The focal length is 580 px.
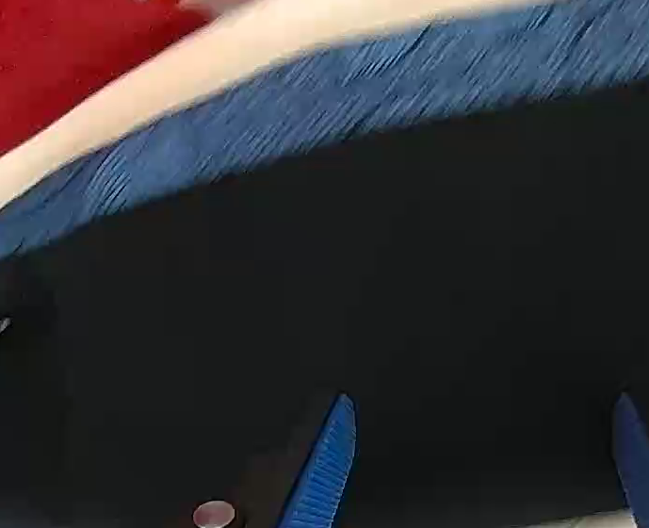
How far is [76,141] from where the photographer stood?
0.280m

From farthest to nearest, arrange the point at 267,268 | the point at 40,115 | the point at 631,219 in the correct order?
the point at 40,115 → the point at 267,268 → the point at 631,219

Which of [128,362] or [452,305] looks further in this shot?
[128,362]

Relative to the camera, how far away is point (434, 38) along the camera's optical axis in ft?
0.562

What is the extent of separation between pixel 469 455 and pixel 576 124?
92 mm

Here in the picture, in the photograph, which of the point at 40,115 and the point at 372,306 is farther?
the point at 40,115

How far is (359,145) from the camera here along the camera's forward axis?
6.98 inches

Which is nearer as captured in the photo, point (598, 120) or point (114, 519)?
point (598, 120)

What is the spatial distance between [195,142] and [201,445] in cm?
10.9

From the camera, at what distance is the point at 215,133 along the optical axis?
8.31 inches

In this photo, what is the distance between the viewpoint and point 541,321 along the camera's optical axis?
0.441 feet

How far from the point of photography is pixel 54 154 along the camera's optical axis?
291 millimetres

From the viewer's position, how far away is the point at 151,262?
0.215m

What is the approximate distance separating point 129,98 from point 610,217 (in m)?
0.224

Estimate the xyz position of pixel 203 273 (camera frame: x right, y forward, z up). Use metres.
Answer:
(-0.042, 0.198, -0.004)

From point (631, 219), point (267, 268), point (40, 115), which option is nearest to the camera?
point (631, 219)

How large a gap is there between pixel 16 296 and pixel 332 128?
0.616 ft

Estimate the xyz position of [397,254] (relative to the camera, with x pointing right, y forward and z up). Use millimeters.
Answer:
(21, 161, 3)

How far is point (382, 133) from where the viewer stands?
0.174 metres

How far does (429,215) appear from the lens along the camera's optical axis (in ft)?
0.521

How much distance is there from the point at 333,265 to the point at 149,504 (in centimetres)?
10.9

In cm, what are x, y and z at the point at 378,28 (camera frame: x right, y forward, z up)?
(1.6, 19.4, 8.3)

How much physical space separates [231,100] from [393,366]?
0.385ft
